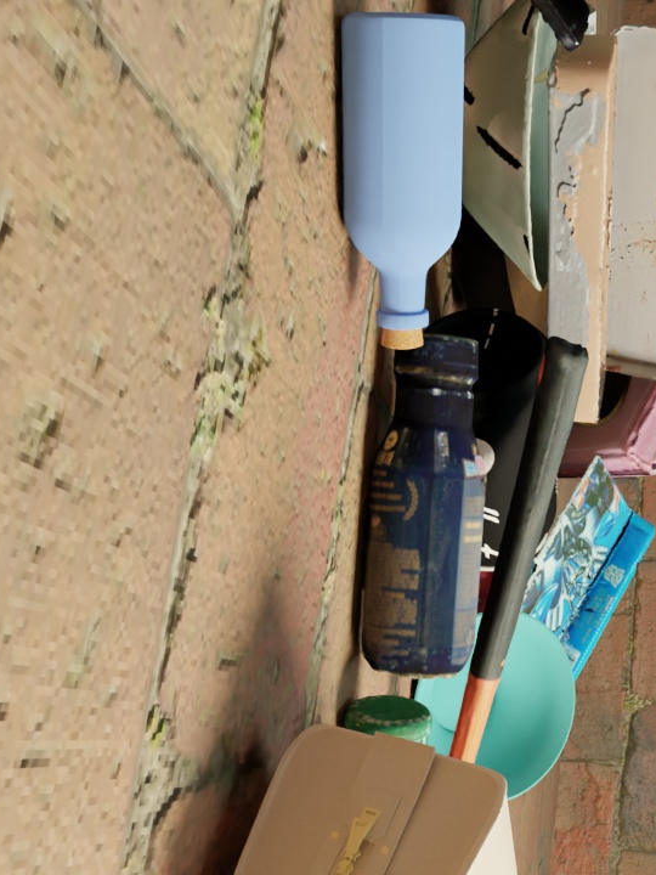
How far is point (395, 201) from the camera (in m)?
0.43
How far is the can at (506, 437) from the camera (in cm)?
63.1
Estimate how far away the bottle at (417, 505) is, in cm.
53.1
